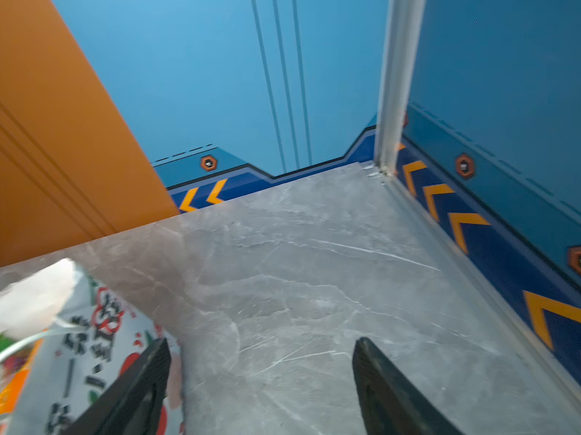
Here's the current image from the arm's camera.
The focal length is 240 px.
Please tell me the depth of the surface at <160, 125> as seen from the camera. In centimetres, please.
51.4 cm
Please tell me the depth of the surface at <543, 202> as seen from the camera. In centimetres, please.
36.5 cm
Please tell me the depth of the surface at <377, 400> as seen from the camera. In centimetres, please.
8.4 cm
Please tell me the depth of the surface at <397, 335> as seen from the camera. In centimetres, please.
40.5 cm
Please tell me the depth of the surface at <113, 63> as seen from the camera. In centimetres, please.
41.8 cm
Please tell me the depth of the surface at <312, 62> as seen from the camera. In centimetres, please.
51.6 cm
